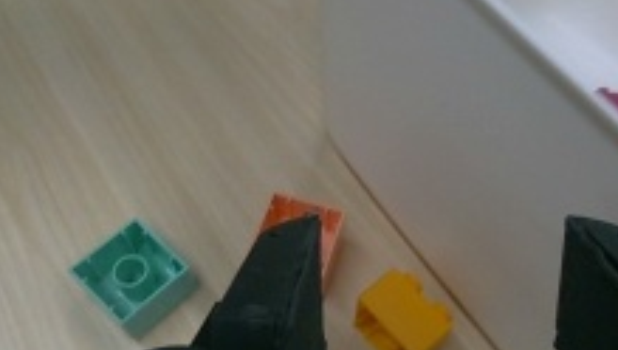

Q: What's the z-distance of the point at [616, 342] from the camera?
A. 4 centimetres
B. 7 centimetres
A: B
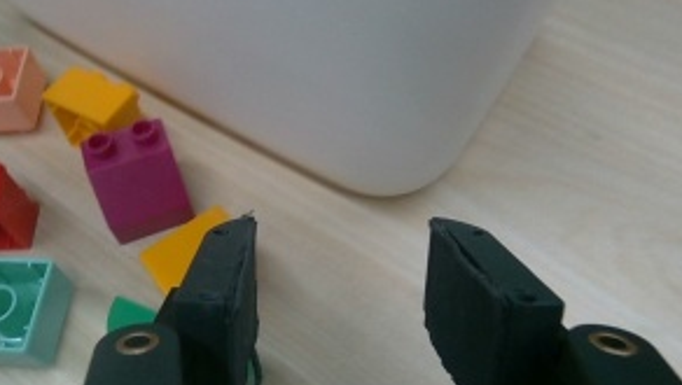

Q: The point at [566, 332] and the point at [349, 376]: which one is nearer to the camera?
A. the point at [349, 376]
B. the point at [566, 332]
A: B
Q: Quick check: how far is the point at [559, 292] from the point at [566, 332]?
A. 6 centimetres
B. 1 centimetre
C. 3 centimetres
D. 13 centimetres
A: D
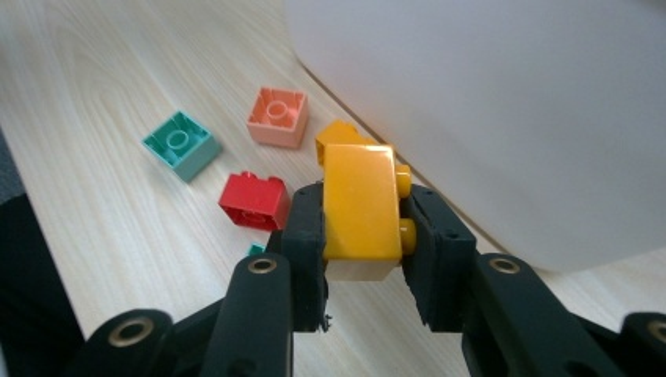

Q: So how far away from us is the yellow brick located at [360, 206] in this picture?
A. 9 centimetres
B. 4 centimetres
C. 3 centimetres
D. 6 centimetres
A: A
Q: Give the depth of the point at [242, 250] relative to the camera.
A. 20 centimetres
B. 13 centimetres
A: A
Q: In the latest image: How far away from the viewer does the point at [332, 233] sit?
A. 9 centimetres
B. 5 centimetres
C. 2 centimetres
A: A
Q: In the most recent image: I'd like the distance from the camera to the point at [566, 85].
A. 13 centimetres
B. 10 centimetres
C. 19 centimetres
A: B
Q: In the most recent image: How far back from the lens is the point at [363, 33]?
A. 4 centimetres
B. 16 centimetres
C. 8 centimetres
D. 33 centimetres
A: B
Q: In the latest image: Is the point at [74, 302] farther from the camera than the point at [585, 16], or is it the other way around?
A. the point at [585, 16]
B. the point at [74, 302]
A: B
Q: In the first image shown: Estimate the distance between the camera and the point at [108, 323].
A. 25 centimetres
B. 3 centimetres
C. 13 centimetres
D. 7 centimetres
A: A
